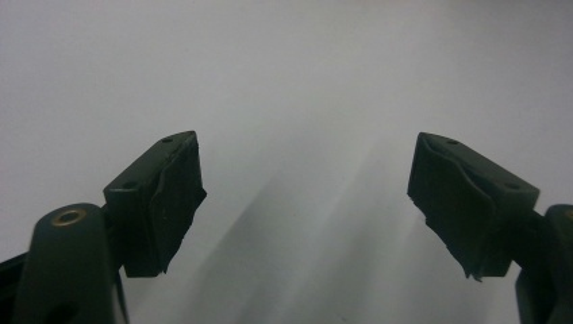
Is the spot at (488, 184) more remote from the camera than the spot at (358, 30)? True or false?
false
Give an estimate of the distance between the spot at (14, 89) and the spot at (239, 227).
15.0 cm
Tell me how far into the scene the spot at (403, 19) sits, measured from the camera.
19.4 cm
